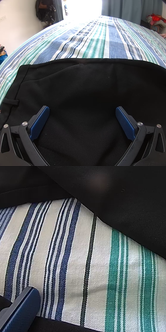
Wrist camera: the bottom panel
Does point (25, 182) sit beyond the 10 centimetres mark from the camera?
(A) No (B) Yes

(B) Yes

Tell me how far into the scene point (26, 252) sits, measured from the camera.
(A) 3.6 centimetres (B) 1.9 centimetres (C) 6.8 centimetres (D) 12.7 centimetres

(D) 12.7 centimetres

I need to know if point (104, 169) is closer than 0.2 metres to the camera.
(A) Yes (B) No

(A) Yes

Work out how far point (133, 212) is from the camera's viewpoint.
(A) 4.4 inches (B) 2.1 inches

(A) 4.4 inches

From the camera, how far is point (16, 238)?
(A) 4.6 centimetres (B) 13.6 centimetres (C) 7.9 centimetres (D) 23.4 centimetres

(B) 13.6 centimetres

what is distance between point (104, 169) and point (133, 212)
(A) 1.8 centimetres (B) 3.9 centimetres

(B) 3.9 centimetres

